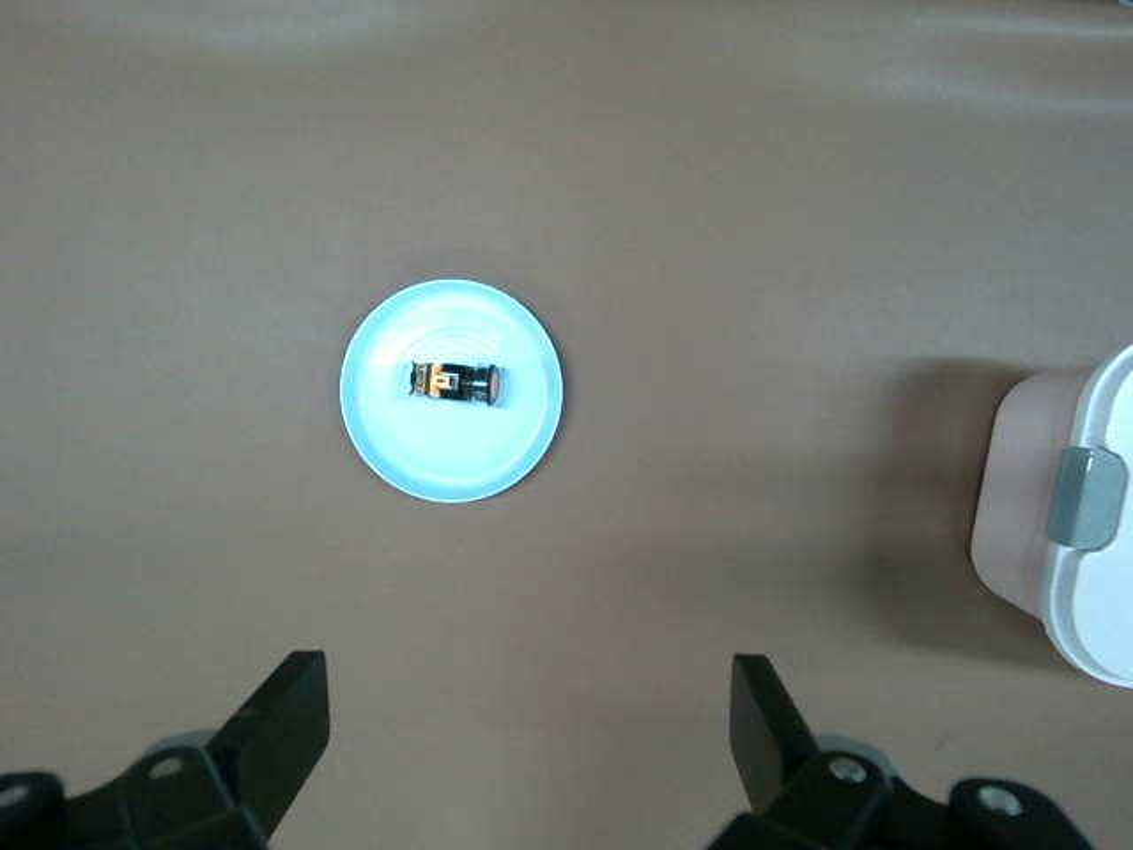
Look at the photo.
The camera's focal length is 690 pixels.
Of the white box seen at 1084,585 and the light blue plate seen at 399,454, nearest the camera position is the white box.
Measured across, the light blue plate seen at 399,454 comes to 18.7 cm.
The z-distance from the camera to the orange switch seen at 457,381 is 55.3 cm.
